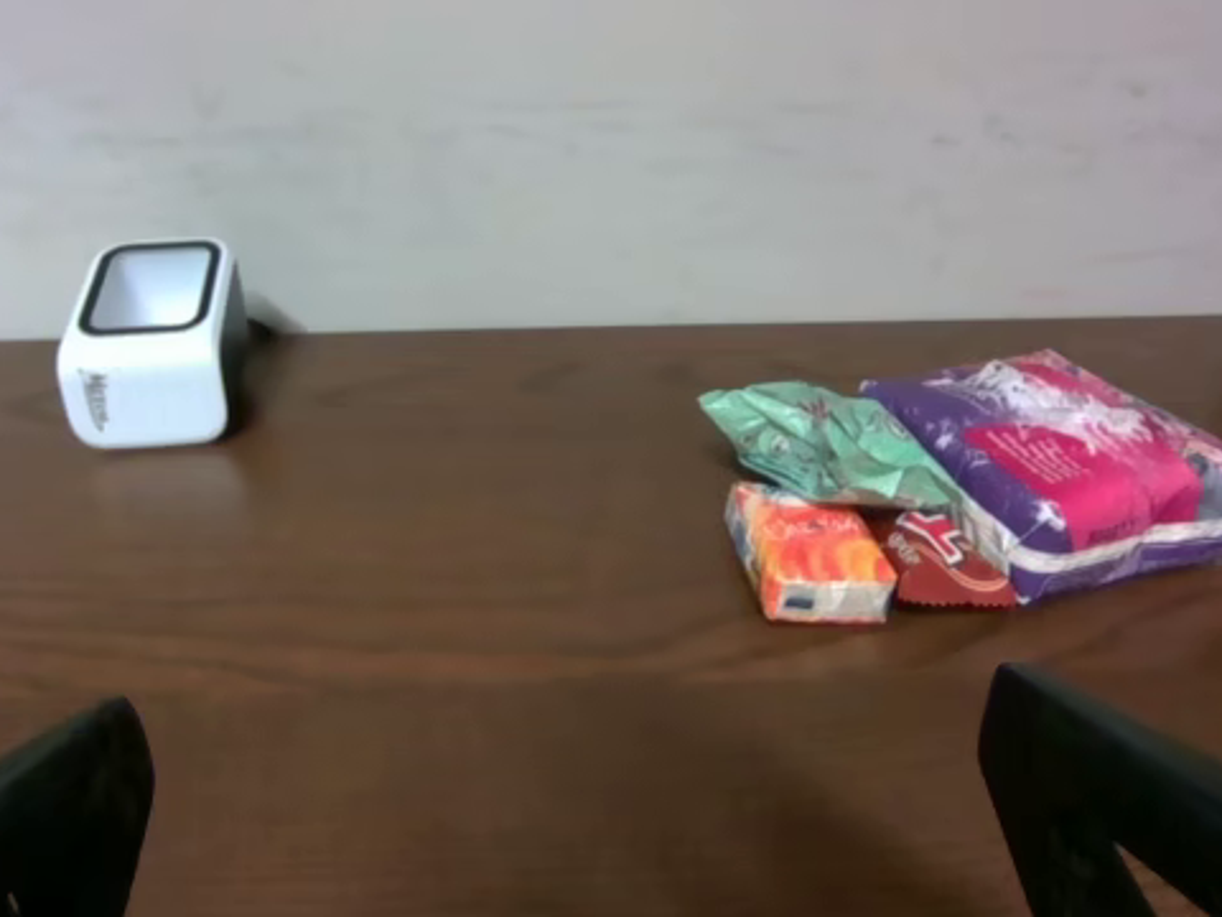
(1) To wedge a folded napkin into the gap between the larger purple packet seen at column 1108, row 495 and the small orange packet seen at column 821, row 571, which side of the small orange packet seen at column 821, row 571 should it go against, from the camera's view: right or left?
a) left
b) right
Solution: b) right
(2) Would tapping the green packet seen at column 821, row 441 from the right move it closer to the middle of the image?
a) no
b) yes
Solution: b) yes
(3) If the larger purple packet seen at column 1108, row 495 rolls and bumps the small orange packet seen at column 821, row 571, does the small orange packet seen at column 821, row 571 get pushed left or right as the camera sees it?
a) left
b) right
Solution: a) left
(4) If a marble started at the green packet seen at column 821, row 441 and rolled straight toward the right edge of the photo, would it cross the photo's centre line?
a) no
b) yes
Solution: a) no
